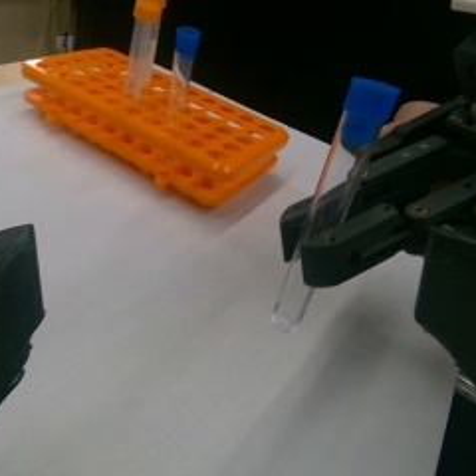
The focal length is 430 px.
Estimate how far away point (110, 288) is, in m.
0.28
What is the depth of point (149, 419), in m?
0.22
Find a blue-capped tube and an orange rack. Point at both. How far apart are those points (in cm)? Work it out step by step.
Blue-capped tube: pixel (371, 96), depth ≈ 14.5 cm
Orange rack: pixel (203, 155), depth ≈ 33.9 cm
Offset in the image plane ≈ 5.1 cm
Depth offset = 33.9 - 14.5 = 19.4 cm
Total distance = √(offset in the image plane² + depth offset²) = √(5.1² + 19.4²) = 20.1 cm
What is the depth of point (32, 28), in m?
1.70
